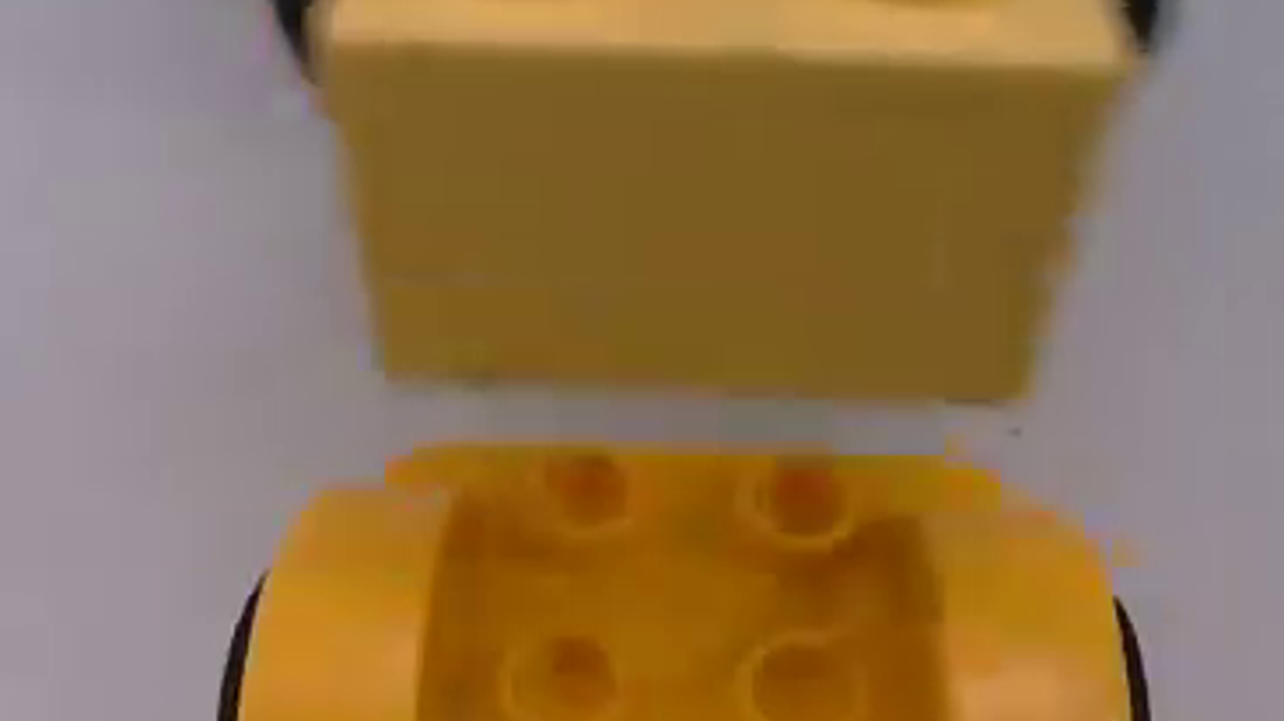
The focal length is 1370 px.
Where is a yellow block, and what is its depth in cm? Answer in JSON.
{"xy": [729, 64], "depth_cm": 5.4}
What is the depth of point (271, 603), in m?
0.088
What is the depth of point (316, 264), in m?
0.150
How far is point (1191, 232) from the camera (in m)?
0.151
